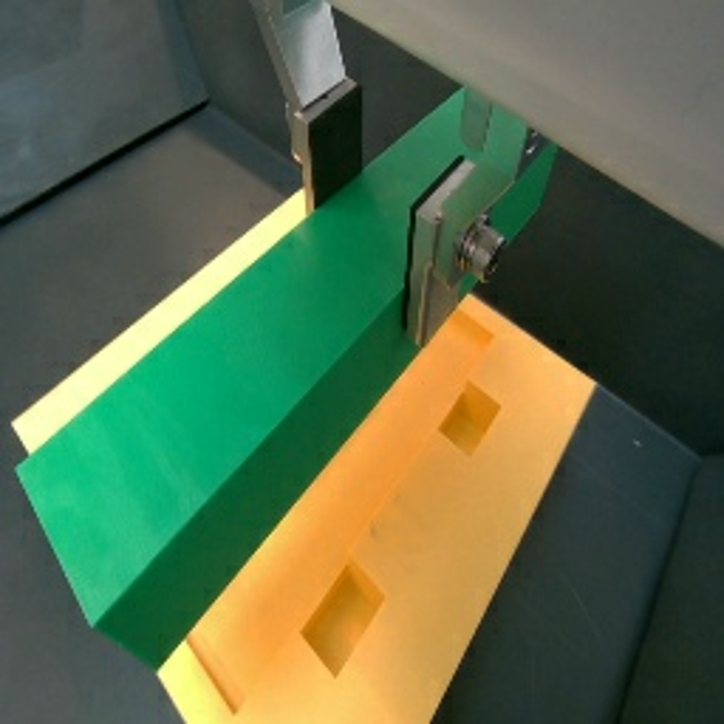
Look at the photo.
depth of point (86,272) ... 37.2 centimeters
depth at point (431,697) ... 17.3 centimeters
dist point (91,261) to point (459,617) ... 36.3 centimeters
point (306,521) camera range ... 21.9 centimeters
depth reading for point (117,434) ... 10.3 centimeters
